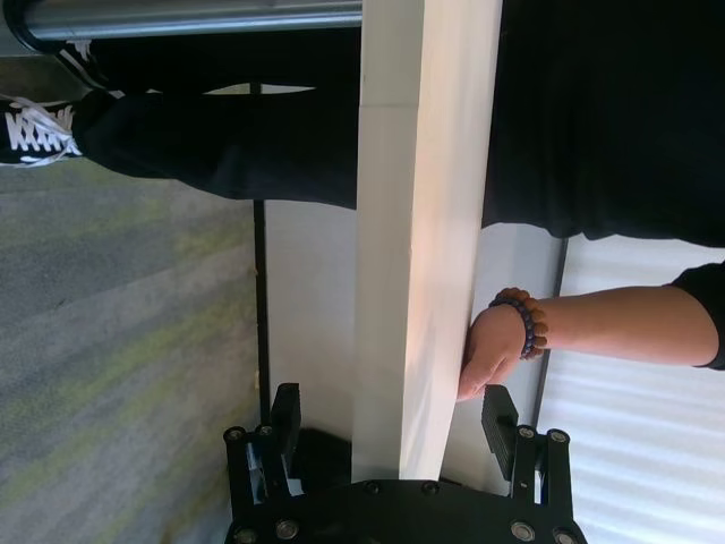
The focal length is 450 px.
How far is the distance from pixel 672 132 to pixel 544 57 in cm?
15.4

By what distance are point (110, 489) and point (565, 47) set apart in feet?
4.11

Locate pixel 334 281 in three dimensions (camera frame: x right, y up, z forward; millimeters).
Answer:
(-94, -24, 1514)

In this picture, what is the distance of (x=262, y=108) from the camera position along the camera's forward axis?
0.66 m

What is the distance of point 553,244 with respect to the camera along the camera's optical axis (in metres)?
1.26

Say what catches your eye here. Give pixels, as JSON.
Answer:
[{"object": "table", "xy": [414, 228]}]

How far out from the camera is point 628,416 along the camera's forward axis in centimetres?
130.7

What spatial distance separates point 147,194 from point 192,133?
45.5 cm

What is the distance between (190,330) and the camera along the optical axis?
4.180 feet

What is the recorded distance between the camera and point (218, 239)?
4.423ft

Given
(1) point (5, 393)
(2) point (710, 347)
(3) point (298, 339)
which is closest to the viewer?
(2) point (710, 347)

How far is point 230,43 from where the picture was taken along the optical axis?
694 millimetres

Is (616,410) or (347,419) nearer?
(616,410)

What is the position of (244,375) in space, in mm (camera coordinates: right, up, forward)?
(-422, -361, 1590)

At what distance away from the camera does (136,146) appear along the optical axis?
2.367 feet

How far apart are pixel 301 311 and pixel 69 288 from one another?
0.80m

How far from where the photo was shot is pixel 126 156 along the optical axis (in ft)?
2.44

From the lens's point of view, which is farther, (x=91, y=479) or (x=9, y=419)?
(x=91, y=479)
